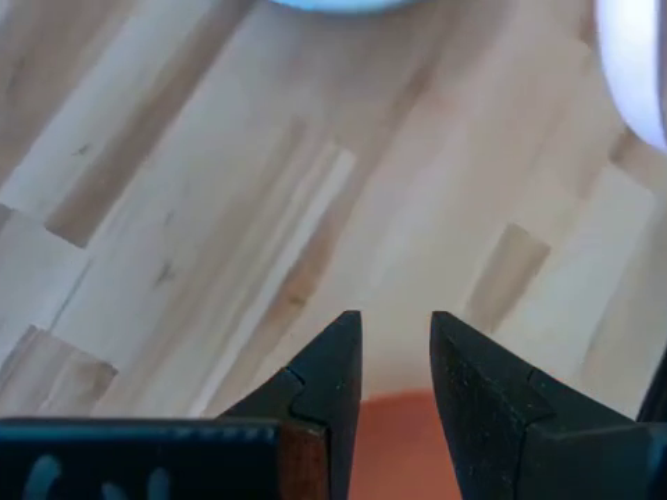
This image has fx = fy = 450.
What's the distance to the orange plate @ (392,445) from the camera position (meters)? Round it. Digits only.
0.23
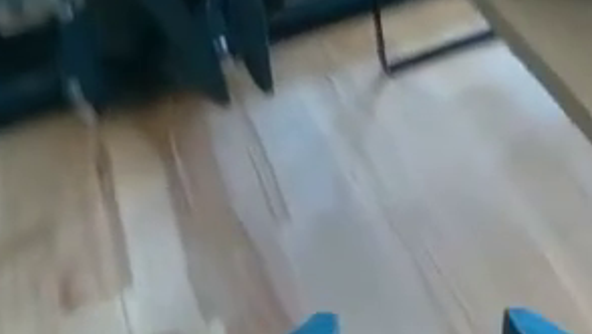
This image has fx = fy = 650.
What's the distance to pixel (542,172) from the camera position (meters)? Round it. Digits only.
0.39
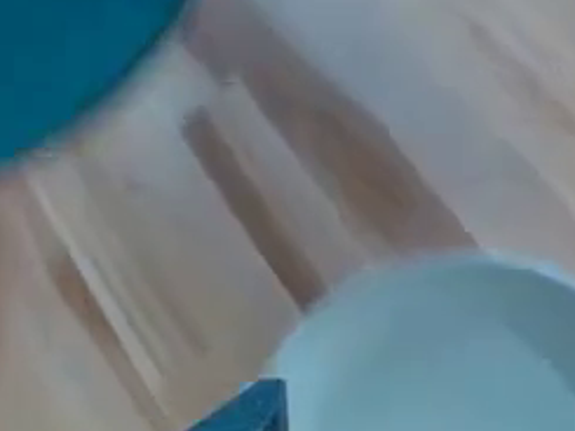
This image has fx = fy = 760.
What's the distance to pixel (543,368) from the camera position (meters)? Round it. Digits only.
0.33
